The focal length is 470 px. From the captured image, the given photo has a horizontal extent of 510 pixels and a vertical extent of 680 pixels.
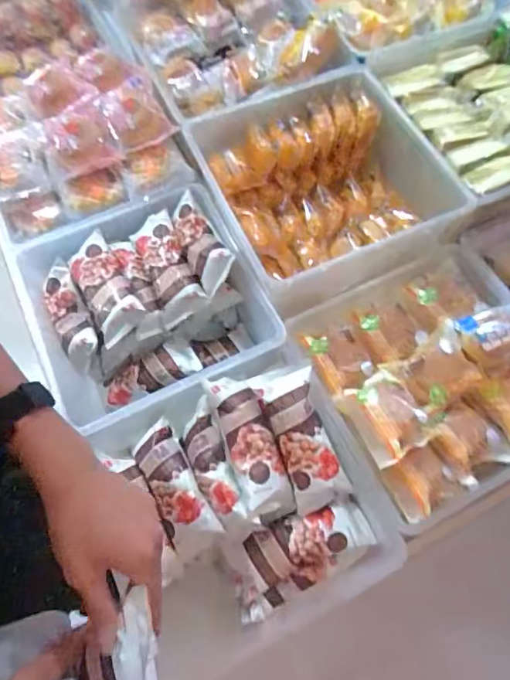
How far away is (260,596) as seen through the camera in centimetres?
54.0

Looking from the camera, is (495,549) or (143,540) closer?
(143,540)

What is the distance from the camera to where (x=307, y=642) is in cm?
124.7

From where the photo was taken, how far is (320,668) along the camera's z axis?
1.205 m

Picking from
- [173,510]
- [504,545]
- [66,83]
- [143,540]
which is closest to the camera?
[143,540]

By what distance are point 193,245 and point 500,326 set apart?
0.399 metres

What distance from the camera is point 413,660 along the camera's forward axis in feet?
3.789

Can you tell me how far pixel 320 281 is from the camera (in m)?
0.647

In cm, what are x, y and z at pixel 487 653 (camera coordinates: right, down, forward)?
(54.5, 73.5, 110.6)

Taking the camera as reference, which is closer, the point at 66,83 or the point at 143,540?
the point at 143,540

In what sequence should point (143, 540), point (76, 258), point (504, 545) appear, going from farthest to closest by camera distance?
point (504, 545)
point (76, 258)
point (143, 540)

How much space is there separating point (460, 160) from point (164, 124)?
419 millimetres

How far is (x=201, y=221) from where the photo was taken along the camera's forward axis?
668 millimetres

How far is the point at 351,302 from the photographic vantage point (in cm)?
66.0

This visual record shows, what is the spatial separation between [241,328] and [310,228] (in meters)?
0.177

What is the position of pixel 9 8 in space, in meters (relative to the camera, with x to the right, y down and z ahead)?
(-0.442, -0.598, 0.849)

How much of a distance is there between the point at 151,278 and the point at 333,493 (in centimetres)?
37.1

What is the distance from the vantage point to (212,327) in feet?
2.351

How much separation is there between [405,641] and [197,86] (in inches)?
51.80

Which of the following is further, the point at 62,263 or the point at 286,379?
the point at 62,263

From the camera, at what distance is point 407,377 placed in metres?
0.573

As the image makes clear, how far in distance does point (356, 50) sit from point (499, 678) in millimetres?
1322

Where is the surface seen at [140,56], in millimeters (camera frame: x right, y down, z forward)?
(-178, -440, 732)
